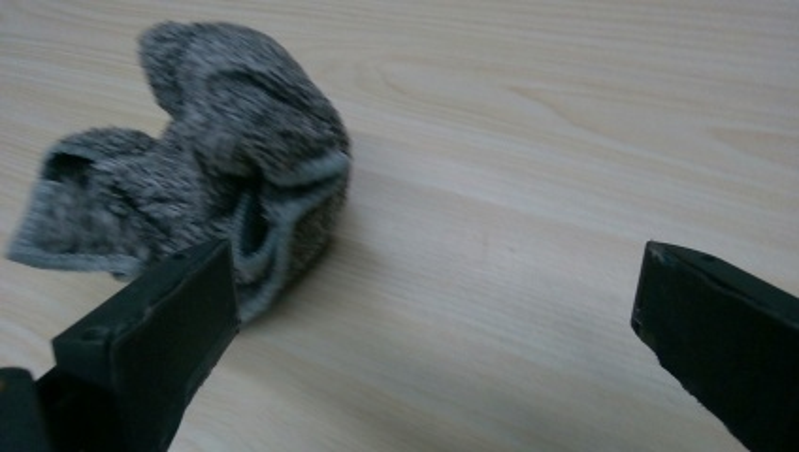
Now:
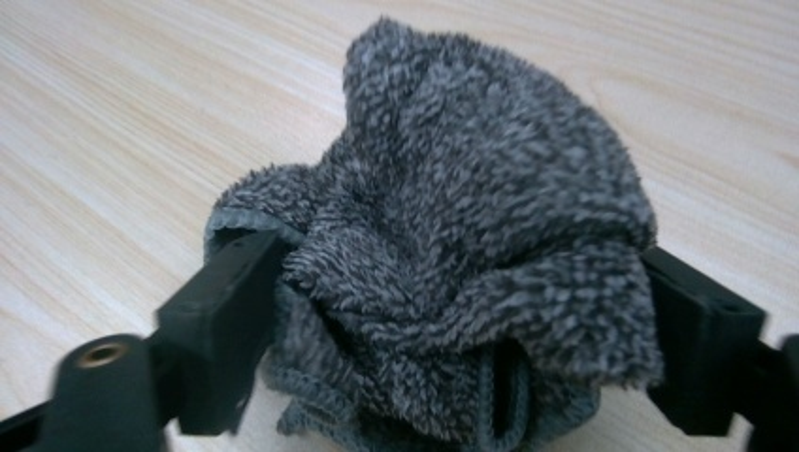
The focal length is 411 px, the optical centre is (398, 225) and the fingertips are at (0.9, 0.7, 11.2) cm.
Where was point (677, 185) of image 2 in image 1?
[436, 120]
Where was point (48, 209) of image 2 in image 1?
out of view
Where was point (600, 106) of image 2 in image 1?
[384, 80]
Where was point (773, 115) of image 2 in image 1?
[506, 64]
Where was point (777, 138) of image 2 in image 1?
[508, 78]
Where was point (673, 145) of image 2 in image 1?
[434, 95]
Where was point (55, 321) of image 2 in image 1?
out of view
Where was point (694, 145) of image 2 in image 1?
[449, 93]
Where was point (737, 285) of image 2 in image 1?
[474, 174]
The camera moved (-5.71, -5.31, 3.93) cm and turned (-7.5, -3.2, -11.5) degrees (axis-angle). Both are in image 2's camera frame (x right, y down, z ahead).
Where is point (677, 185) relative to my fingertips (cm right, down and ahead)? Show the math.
Match in image 1: (436, 120)
Lens distortion: small
Corrected for the turn = (436, 120) rotated by (7.5, 3.2, 11.5) degrees = (488, 72)
Disparity in x = 488 - 677 = -189 px
Pixels from centre = 488 - 398 = 90 px
Depth = (focal length * move right - pixels from centre * move ahead) / disparity = (411 * (-5.71) - 90 * 3.93) / (-189) = (-2346.81 - 353.7) / (-189) = -2700.51 / (-189) = 14.3 cm
Right of the camera = (x - centre x) * depth / focal length = (677 - 398) * 14.3 / 411 = 9.7 cm
Down from the camera = (y - centre y) * depth / focal length = (185 - 225) * 14.3 / 411 = -1.4 cm
From the fingertips = (right, down, depth) - fingertips = (9.7, -1.4, 14.3) - (0.9, 0.7, 11.2) = (8.8, -2.1, 3.1) cm
Between the fingers? no
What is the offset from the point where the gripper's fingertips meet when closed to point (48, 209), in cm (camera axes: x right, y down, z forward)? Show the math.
Match in image 1: out of view, so can't triangulate
Estimated depth ≈ 14.8 cm
Right of the camera ≈ -12.8 cm
Down from the camera ≈ -0.6 cm
From the fingertips = (right, down, depth) - fingertips = (-12.8, -0.6, 14.8) - (0.9, 0.7, 11.2) = (-13.7, -1.3, 3.6) cm
Between the fingers? no
